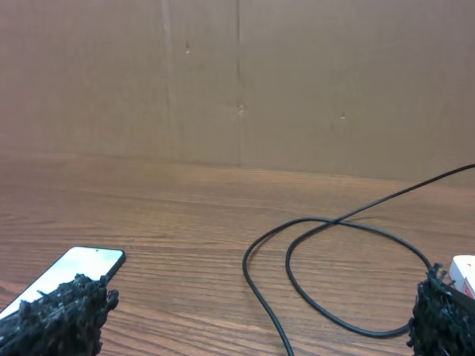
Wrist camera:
Prompt: Forward distance along the gripper's axis, fingertips to the phone at (95, 262) in inches?
Response: 9.0 in

Prompt: To get my fingers lined up with the phone at (95, 262), which way and how far do I move sideways in inches?
Response: Left: 7.9 in

